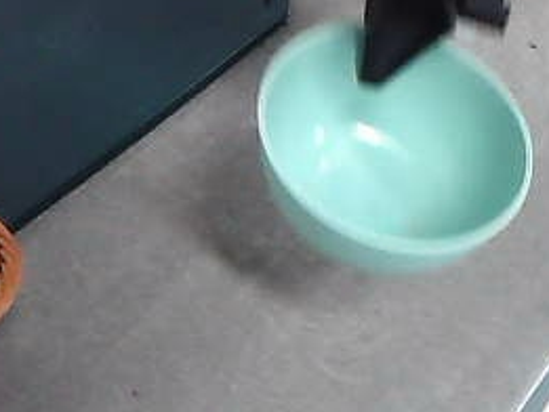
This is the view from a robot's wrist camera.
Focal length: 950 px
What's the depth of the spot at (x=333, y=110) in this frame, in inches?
19.4 inches

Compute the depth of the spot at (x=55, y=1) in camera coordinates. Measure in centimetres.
59.5 centimetres

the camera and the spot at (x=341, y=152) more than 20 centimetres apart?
yes

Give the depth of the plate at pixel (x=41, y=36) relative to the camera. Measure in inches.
22.7 inches

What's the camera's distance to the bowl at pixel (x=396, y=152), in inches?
19.7 inches

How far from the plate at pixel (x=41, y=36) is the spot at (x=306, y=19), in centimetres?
16.1 centimetres

